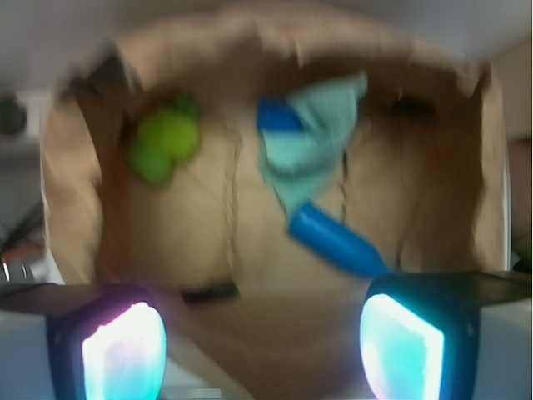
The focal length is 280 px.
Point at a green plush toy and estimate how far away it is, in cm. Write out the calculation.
Position in the image: (167, 141)
Opposite edges: (135, 170), (197, 108)
Size in pixels = √((197 − 135)² + (170 − 108)²) = 88 px
Real size ≈ 7.7 cm
Depth = focal length × real size ÷ size in pixels = 280 × 7.7 ÷ 88 = 24.5 cm
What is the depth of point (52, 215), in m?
0.137
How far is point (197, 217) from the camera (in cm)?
25.7
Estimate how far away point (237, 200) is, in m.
0.260
